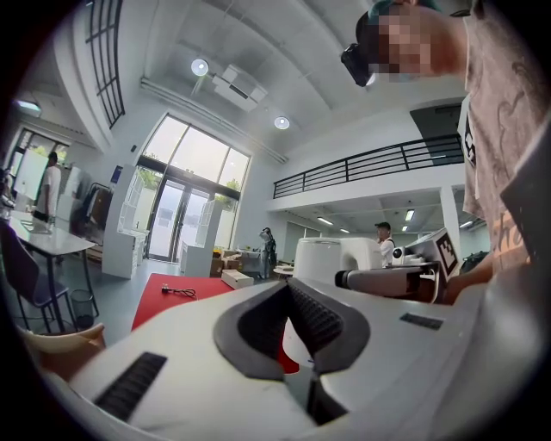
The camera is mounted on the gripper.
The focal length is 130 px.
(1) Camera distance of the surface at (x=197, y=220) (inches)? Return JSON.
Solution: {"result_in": 128.1}
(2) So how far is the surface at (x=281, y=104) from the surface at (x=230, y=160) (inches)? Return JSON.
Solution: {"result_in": 97.2}
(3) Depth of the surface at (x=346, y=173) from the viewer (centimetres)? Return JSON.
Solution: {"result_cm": 290.6}
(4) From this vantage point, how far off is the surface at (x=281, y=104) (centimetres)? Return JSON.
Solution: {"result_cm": 335.3}
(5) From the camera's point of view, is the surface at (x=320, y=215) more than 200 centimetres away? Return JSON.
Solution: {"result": true}
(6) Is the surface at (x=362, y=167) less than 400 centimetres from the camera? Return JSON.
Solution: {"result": true}
